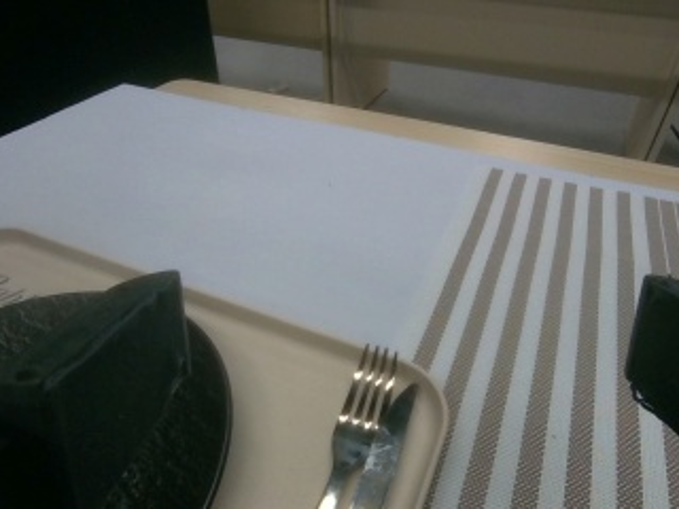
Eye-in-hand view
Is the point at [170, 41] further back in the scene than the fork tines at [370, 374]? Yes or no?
yes
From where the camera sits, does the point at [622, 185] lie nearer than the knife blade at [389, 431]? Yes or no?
no
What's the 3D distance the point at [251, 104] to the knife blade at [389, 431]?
474 millimeters or so.
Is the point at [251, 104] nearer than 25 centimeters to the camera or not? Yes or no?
no
